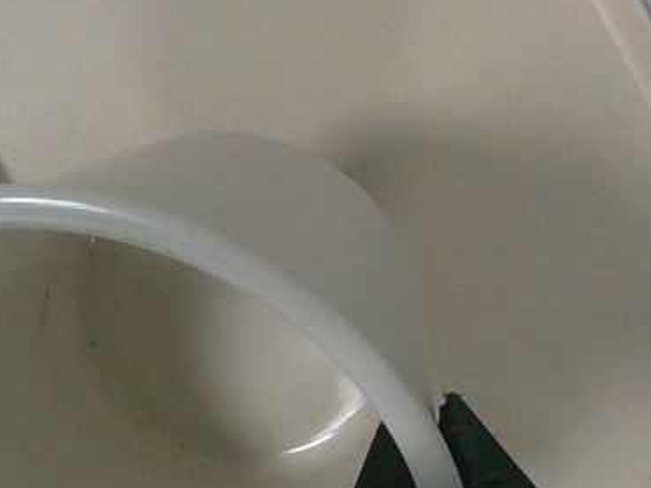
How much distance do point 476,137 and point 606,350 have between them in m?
0.087

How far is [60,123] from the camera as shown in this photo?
0.238 metres

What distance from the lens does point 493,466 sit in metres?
0.079

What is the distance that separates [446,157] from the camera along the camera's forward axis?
0.786 ft

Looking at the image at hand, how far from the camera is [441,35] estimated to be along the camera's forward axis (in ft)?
0.783

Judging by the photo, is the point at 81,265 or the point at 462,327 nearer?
the point at 81,265

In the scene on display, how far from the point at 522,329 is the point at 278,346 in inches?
4.00

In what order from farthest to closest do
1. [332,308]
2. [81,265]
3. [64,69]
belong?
1. [64,69]
2. [81,265]
3. [332,308]

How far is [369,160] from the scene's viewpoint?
239 millimetres

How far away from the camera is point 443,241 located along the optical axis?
0.787 ft

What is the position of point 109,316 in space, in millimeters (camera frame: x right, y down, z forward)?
(-55, 18, 177)

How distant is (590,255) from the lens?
24.0 cm

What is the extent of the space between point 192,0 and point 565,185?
0.142 meters

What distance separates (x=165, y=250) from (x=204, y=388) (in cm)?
11.4

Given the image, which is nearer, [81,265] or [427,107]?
[81,265]

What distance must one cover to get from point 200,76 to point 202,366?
0.350ft

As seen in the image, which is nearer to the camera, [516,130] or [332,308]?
[332,308]

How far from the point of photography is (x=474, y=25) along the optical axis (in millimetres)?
239

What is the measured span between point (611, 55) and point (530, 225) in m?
0.065

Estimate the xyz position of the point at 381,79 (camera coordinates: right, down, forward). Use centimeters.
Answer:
(1.9, -5.6, 23.9)

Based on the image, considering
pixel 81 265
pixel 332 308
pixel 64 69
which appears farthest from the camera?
pixel 64 69

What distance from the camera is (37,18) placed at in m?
0.237

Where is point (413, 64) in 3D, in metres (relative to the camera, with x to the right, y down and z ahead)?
(0.030, -0.061, 0.239)
